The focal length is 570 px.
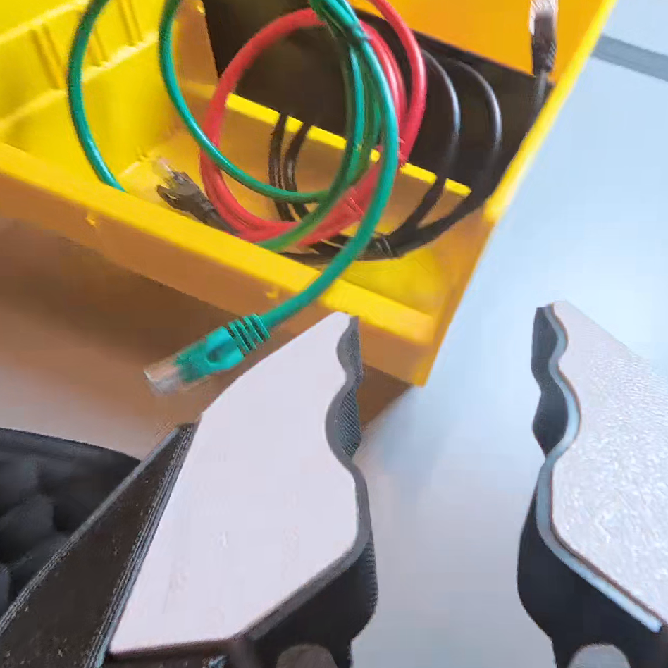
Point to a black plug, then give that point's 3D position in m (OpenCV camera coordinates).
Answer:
[543, 22], at (0.098, -0.139, 0.245)

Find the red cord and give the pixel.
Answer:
[245,205]

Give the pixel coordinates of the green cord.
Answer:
(362,88)

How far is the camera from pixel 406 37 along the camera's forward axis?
0.241 meters

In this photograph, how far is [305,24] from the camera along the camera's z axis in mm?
273

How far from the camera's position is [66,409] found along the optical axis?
245 millimetres

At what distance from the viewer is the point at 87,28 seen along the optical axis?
0.254m

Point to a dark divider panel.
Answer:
(275, 44)

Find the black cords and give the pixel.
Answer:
(454,125)

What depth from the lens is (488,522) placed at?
0.209 m

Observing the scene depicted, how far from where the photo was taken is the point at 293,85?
30.8cm

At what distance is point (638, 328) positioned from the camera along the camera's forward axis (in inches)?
10.45

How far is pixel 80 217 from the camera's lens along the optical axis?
243mm
